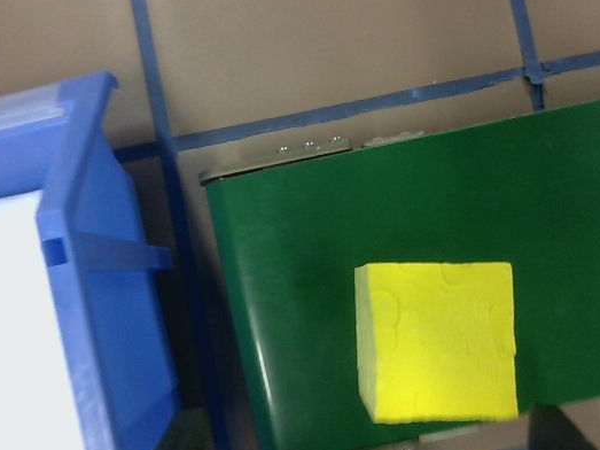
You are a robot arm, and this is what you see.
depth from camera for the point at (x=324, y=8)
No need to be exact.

35cm

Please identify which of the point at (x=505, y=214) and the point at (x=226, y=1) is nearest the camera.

The point at (x=505, y=214)

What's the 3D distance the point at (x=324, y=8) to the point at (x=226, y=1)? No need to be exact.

6cm

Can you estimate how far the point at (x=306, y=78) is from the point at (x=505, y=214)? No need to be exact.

16cm

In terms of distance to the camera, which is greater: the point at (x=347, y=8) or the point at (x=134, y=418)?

The point at (x=347, y=8)

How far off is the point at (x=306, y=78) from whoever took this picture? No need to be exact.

34cm

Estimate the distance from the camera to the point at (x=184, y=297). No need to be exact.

34cm

